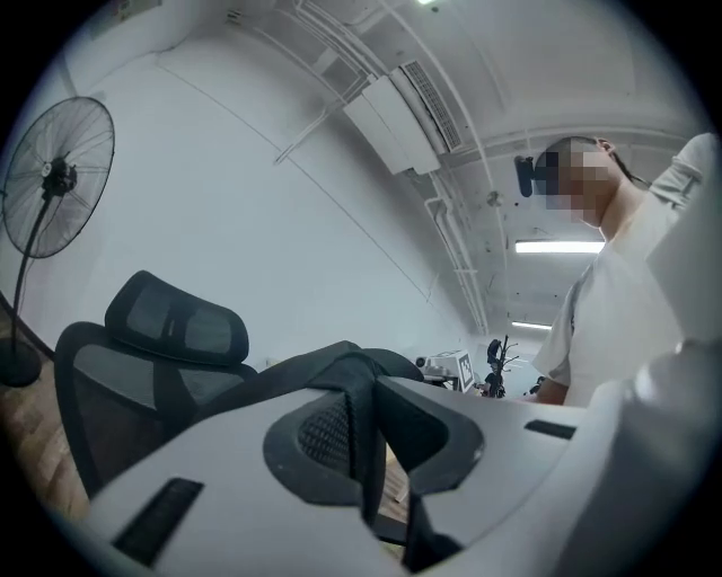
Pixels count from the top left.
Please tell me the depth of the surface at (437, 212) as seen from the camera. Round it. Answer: 186 cm
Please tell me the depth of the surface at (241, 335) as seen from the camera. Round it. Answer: 42 cm
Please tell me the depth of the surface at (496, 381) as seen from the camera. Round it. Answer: 138 cm
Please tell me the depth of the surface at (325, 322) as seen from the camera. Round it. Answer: 142 cm
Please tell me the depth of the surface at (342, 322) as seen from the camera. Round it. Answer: 154 cm
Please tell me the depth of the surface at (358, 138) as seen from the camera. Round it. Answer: 151 cm
